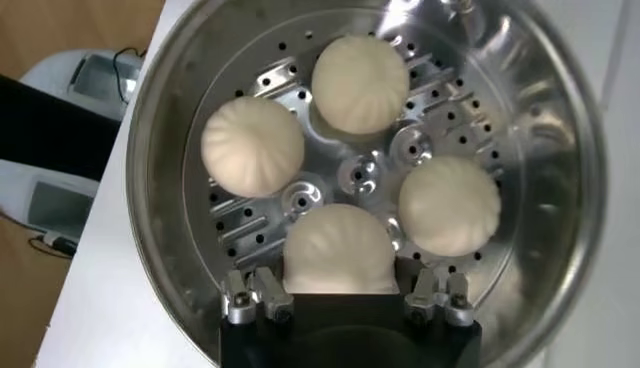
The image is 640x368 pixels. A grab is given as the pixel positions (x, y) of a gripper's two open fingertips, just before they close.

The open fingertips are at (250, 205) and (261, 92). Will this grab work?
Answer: Yes

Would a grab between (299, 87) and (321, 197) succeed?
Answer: No

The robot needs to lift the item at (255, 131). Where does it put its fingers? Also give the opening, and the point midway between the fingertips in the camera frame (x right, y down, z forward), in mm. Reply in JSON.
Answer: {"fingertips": [[237, 204], [271, 94]], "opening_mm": 90, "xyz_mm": [-54, -30, 257]}

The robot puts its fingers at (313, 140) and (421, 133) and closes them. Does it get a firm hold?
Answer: No

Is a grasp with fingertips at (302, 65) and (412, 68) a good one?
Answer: Yes

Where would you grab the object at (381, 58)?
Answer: [[307, 68], [408, 113]]

